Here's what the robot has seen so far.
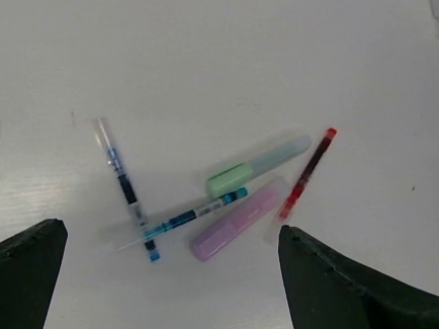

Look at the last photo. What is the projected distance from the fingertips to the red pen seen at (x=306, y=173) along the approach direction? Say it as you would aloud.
nineteen centimetres
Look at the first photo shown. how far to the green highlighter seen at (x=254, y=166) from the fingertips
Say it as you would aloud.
twenty-six centimetres
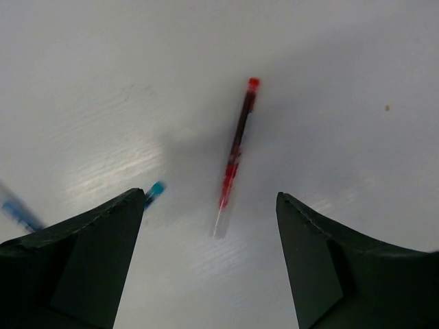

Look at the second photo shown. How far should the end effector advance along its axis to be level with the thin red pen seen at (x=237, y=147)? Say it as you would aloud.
eight centimetres
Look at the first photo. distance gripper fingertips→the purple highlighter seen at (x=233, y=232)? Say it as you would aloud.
twenty-five centimetres
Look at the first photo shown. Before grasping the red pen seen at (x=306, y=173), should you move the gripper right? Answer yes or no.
yes
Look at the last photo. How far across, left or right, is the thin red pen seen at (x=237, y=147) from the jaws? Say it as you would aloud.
two centimetres to the right
